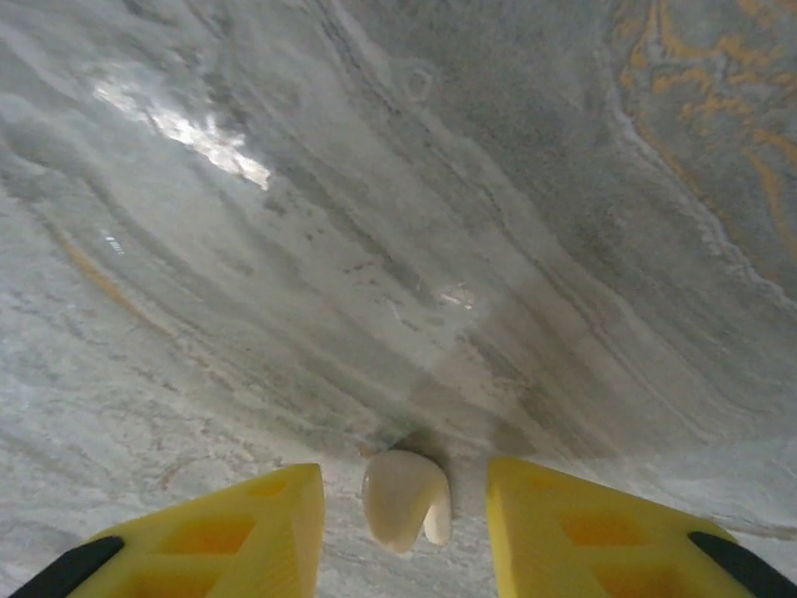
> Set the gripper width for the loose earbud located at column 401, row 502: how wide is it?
~1.8 centimeters
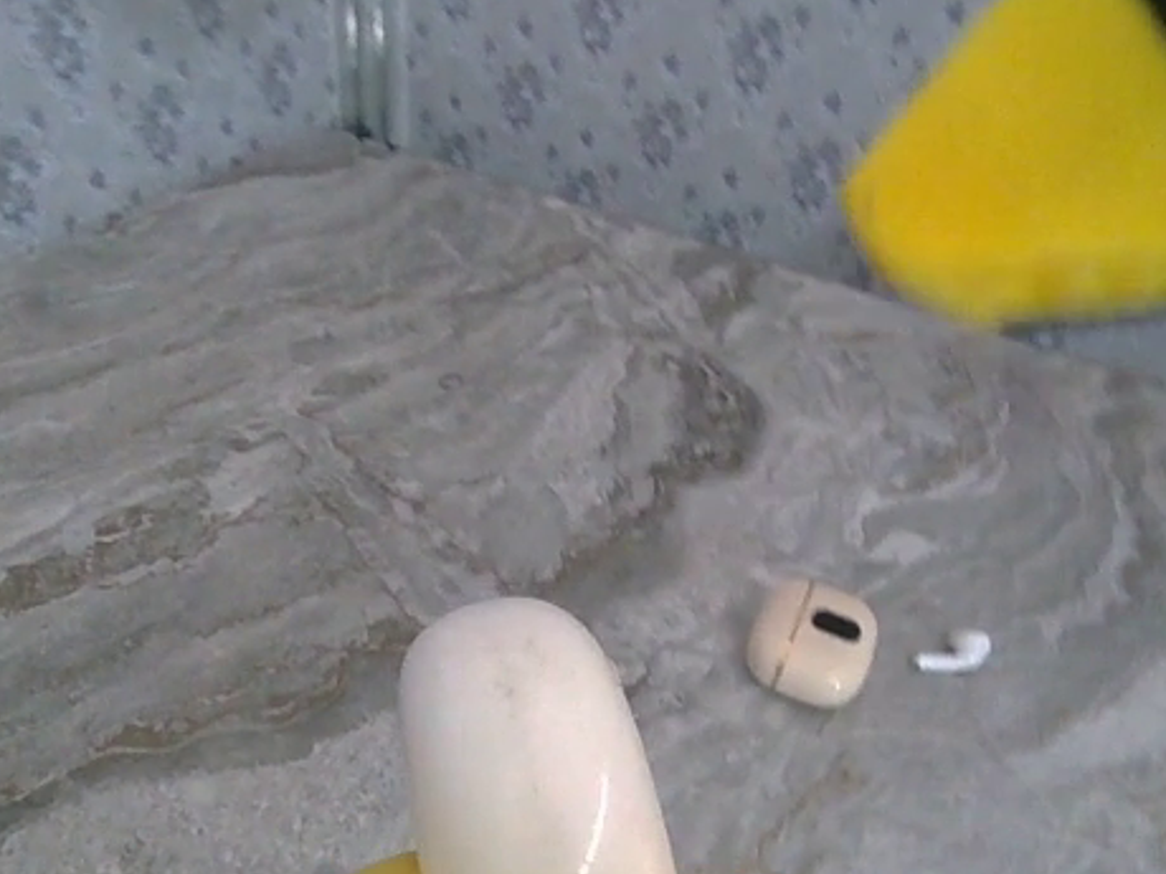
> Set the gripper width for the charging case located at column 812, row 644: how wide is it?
~4.6 centimeters
